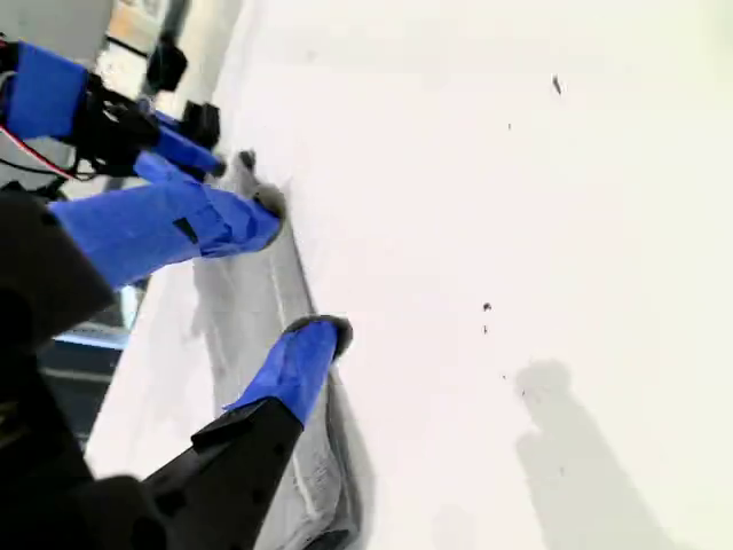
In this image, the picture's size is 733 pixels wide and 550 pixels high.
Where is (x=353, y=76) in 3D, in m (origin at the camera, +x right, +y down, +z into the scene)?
(-0.014, -0.155, 0.407)

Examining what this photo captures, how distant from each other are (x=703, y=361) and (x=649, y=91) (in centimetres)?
10.1

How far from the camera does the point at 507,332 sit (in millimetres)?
212

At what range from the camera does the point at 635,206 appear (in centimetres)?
18.3

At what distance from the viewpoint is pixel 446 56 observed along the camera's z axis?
310 millimetres

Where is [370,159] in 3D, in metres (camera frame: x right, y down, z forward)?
(0.000, -0.078, 0.351)

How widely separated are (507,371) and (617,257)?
60mm

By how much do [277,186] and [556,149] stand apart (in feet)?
1.004

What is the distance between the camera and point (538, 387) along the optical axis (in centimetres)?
19.3

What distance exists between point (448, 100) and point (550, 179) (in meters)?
0.103

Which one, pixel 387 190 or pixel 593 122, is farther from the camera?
pixel 387 190

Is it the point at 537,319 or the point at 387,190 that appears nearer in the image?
the point at 537,319

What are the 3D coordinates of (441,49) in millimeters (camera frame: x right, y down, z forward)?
(43, -136, 315)

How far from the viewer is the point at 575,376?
0.599 ft

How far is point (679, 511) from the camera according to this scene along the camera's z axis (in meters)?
0.143

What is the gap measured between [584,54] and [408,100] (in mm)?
130

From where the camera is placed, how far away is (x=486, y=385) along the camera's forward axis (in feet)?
0.701

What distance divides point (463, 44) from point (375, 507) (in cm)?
25.3

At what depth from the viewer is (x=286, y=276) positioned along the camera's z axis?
0.400 metres

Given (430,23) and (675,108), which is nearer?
(675,108)

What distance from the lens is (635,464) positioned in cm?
15.7
